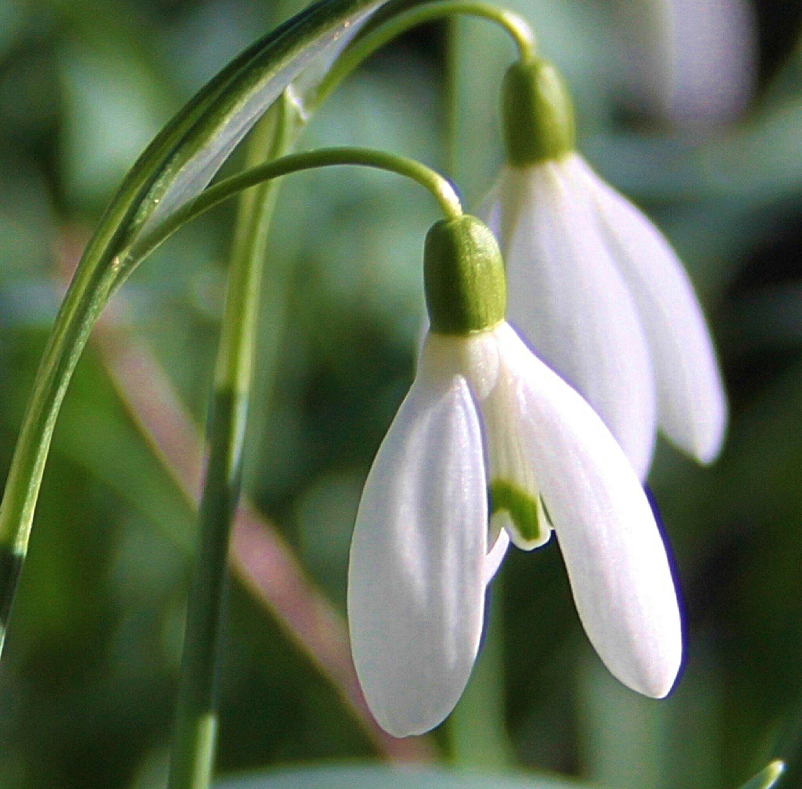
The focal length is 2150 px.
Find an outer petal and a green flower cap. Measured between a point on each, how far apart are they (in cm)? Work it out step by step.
Outer petal: at (422, 558), depth ≈ 11.8 cm
Green flower cap: at (463, 276), depth ≈ 12.2 cm
Difference in the image plane ≈ 1.6 cm
Depth difference = 12.2 − 11.8 = 0.4 cm
Total distance = √(difference in the image plane² + depth difference²) = √(1.6² + 0.4²) = 1.6 cm
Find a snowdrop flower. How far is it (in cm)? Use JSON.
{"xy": [472, 529], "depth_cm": 11.9}
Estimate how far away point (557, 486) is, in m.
0.121
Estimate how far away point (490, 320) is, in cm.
12.3
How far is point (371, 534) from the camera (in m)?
0.118
